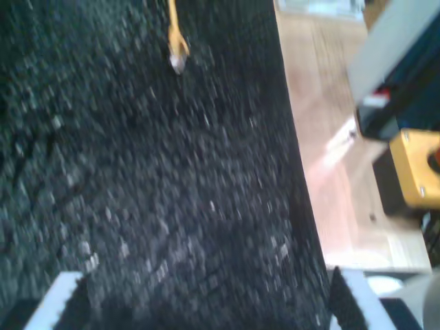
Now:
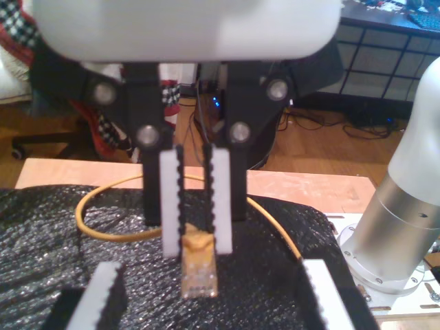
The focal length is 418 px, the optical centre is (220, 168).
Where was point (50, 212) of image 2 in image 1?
out of view
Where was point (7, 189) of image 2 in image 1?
out of view
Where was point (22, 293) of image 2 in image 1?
out of view
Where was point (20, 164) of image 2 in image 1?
out of view
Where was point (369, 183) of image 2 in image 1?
out of view
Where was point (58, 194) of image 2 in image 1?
out of view
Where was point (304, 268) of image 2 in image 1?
moved
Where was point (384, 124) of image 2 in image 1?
out of view
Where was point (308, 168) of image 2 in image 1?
out of view
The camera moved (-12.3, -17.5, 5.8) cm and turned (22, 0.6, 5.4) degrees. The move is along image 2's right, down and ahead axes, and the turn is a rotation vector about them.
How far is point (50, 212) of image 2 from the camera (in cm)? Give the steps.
Match in image 1: out of view, so can't triangulate
Depth ≈ 47.7 cm
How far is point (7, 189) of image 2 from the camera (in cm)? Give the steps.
Match in image 1: out of view, so can't triangulate
Depth ≈ 50.9 cm
